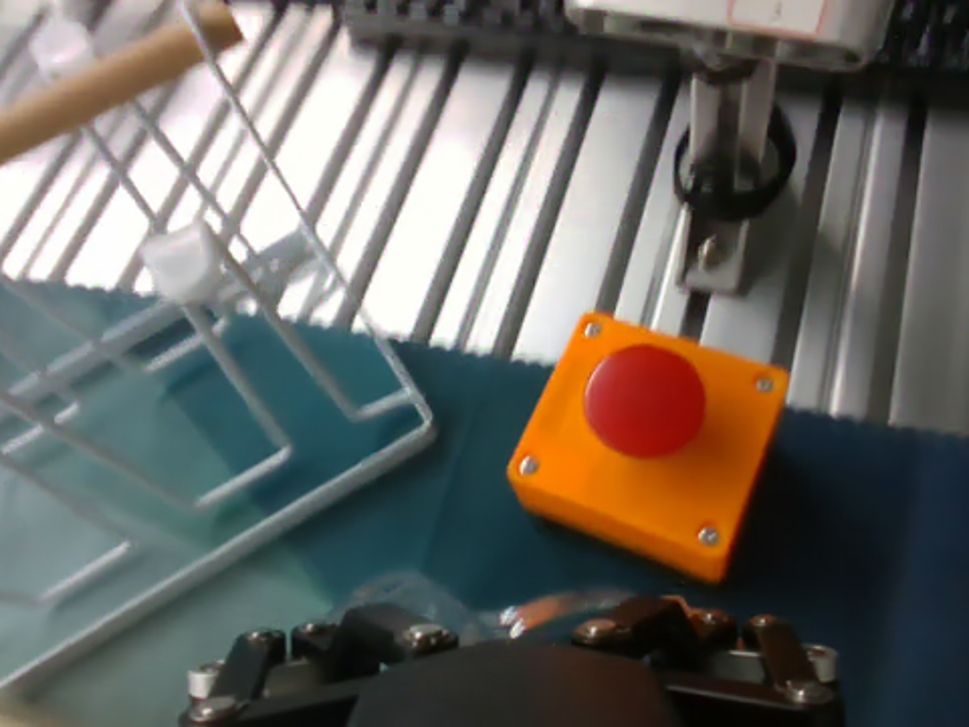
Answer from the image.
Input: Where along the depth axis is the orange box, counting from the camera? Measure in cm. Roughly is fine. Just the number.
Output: 30
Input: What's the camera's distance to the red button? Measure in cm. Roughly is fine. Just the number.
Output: 29
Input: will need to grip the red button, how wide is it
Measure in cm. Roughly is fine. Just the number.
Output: 4
